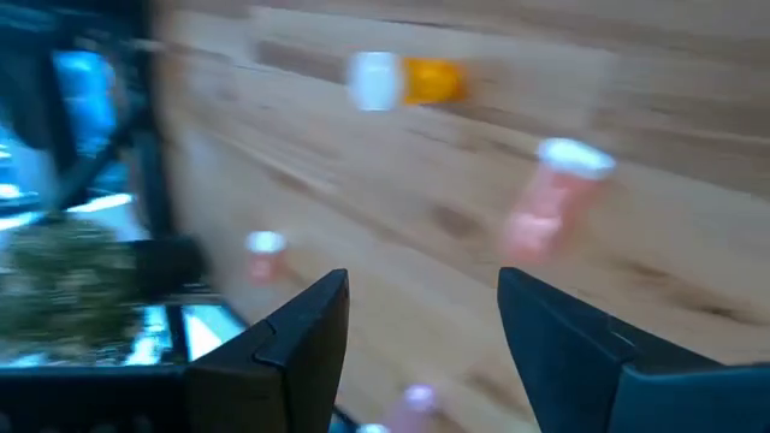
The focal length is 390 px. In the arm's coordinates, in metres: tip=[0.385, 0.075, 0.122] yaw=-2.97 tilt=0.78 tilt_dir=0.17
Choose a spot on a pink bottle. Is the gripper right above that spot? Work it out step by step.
Pink bottle: at (575, 166)
Spot straight below the gripper: (587, 192)
Error right in the picture ≈ -0.008 m
Error up in the picture ≈ 0.013 m
Picture right, in the arm's axes = (cos(yaw), sin(yaw)) = (cos(-2.97), sin(-2.97)) = (-0.985, -0.171)
Picture up, in the arm's axes = (-sin(yaw), cos(yaw)) = (0.171, -0.985)
Move = error right × picture right + error up × picture up = -0.008 × (-0.985, -0.171) + 0.013 × (0.171, -0.985) = (0.010, -0.011) m
Goal = tip + move = (0.385, 0.075) + (0.010, -0.011) = (0.395, 0.064) m
Length of the move = √(0.010² + (-0.011)²) = 0.015 m
Lined up (within 0.02 m)? 0.015 < 0.02, so yes
